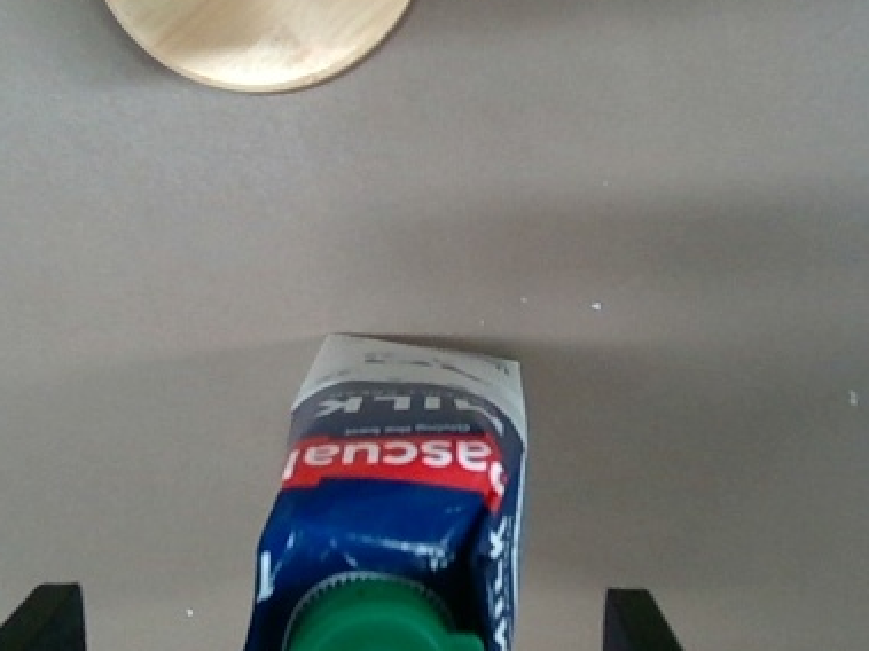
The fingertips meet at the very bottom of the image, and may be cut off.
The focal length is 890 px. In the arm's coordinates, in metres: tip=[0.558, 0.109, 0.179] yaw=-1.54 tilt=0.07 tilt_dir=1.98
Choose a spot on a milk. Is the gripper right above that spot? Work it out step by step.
Milk: pixel (379, 649)
Where the gripper would land: (343, 641)
Offset right in the image ≈ 0.008 m
Offset up in the image ≈ 0.006 m
Image right, in the arm's axes = (cos(yaw), sin(yaw)) = (cos(-1.54), sin(-1.54)) = (0.031, -1.000)
Image up, in the arm's axes = (-sin(yaw), cos(yaw)) = (1.000, 0.031)
Move = offset right · image right + offset up · image up = 0.008 · (0.031, -1.000) + 0.006 · (1.000, 0.031) = (0.006, -0.008) m
Goal = tip + move = (0.558, 0.109) + (0.006, -0.008) = (0.564, 0.101) m
Length of the move = √(0.006² + (-0.008)²) = 0.010 m
Lined up (within 0.02 m)? 0.010 < 0.02, so yes
